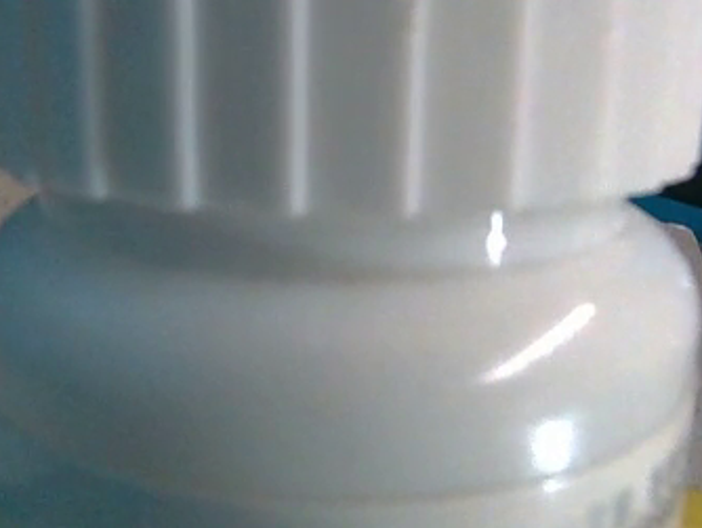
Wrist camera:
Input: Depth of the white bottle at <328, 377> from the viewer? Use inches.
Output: 1.8 inches.
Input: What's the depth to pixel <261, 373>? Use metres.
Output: 0.047 metres.
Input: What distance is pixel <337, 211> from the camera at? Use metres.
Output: 0.048 metres.
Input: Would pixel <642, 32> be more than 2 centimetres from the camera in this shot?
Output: Yep.
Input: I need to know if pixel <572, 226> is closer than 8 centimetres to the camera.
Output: Yep.
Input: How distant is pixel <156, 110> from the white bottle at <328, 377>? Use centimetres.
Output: 1.8 centimetres.
